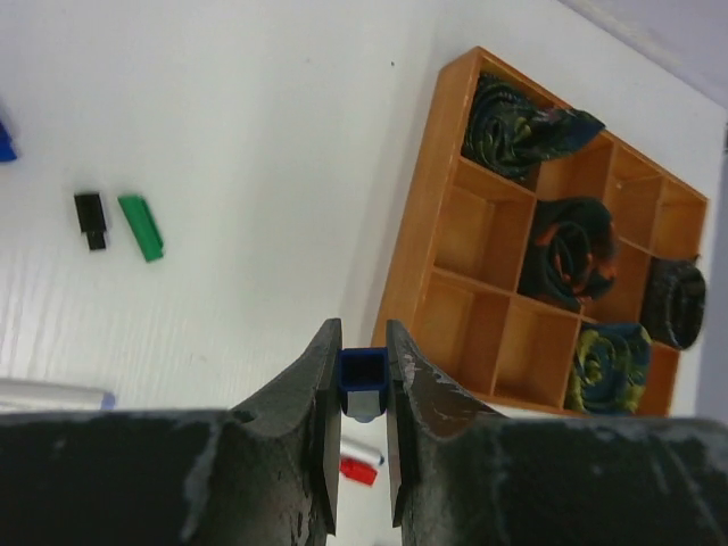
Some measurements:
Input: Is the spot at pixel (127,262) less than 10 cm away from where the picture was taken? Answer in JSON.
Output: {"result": false}
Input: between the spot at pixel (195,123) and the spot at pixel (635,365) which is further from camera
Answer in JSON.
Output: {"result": "spot at pixel (635,365)"}
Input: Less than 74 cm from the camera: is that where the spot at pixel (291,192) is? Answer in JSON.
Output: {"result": true}
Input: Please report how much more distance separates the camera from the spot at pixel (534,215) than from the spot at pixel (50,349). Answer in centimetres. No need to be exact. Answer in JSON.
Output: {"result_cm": 11}
